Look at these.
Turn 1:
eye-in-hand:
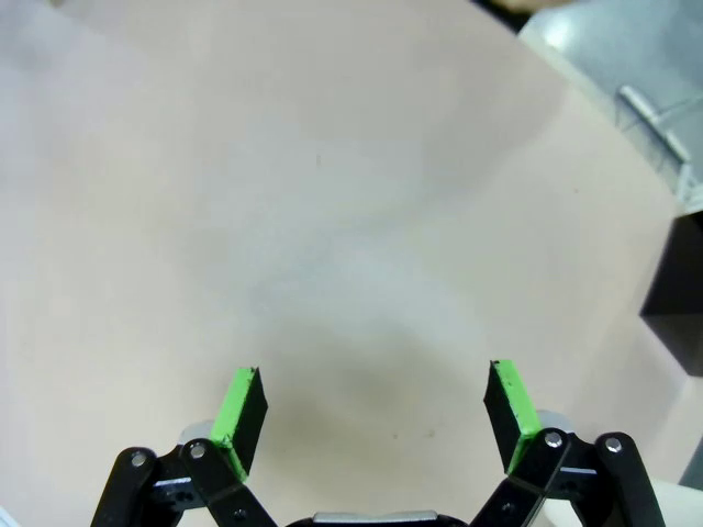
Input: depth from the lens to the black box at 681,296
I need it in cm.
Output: Roughly 24.1 cm from the viewpoint.
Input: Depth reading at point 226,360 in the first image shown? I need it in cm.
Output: Roughly 24.2 cm from the viewpoint.
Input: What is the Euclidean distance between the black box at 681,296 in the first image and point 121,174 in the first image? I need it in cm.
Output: Roughly 43.2 cm in a straight line.
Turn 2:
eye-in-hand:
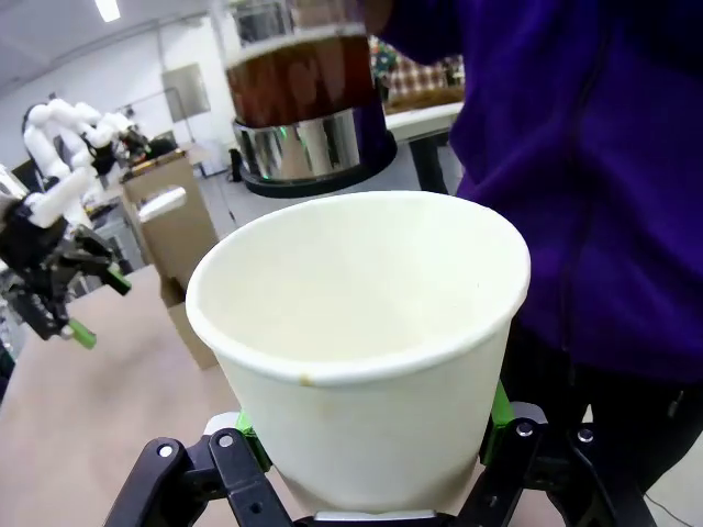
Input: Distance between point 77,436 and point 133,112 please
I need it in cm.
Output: Just about 603.6 cm.
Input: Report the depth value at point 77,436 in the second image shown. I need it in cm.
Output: Somewhere near 36.9 cm.
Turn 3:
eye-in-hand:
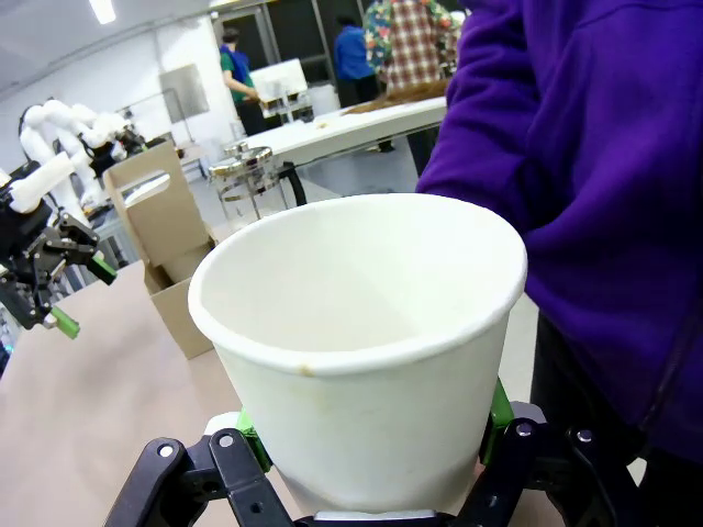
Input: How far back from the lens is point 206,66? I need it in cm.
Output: That's 519.8 cm.
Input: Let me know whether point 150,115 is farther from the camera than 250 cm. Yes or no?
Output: yes
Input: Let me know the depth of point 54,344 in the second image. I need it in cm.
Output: I'd estimate 57.1 cm.
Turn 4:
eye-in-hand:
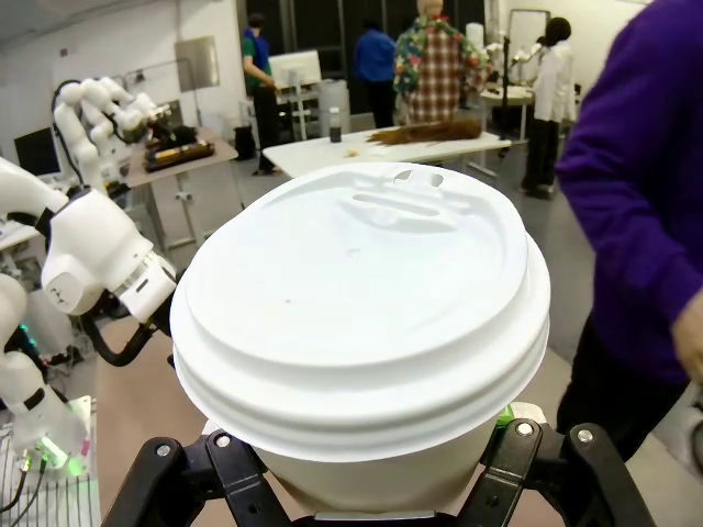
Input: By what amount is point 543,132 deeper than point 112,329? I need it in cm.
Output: It's 237.5 cm deeper.
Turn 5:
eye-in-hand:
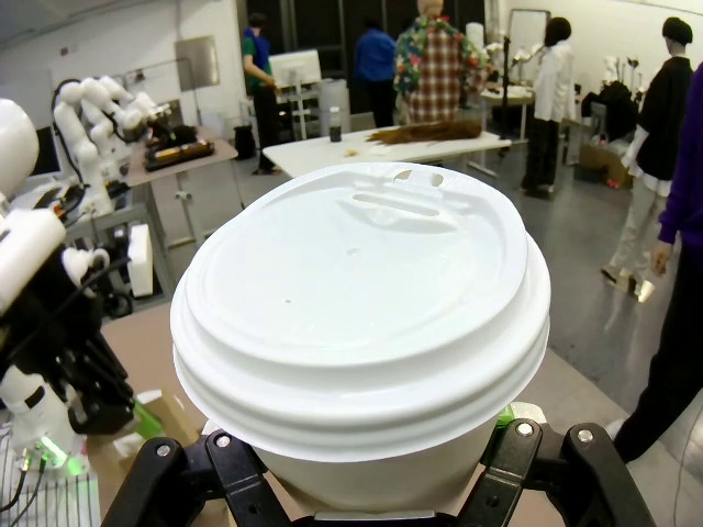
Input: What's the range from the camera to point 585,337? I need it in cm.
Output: 188.6 cm from the camera.
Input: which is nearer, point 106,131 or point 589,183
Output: The nearer one is point 106,131.
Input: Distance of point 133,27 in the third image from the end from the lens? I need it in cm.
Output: About 448.2 cm from the camera.
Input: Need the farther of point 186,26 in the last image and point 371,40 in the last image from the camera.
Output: Point 186,26 in the last image is further away.
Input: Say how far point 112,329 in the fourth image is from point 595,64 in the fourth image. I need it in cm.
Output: Close to 570.2 cm.
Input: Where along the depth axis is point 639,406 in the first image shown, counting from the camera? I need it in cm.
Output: It's about 27.5 cm away.
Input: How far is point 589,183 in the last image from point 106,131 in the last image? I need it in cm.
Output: Best guess: 446.5 cm.
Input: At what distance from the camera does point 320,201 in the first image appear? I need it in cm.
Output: 25.7 cm from the camera.
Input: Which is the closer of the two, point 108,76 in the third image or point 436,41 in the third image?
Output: Point 436,41 in the third image, it seems.
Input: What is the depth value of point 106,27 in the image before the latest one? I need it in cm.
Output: About 424.8 cm from the camera.
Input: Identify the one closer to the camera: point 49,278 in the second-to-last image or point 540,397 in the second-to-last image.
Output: Going with point 49,278 in the second-to-last image.
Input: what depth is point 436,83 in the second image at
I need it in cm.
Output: Roughly 218.8 cm.
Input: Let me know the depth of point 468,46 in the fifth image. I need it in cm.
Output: That's 221.1 cm.
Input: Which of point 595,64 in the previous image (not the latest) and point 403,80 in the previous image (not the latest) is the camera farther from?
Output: That's point 595,64 in the previous image (not the latest).
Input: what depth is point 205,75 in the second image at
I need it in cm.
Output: Around 524.7 cm.
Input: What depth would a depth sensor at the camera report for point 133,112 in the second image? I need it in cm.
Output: Roughly 500.3 cm from the viewpoint.
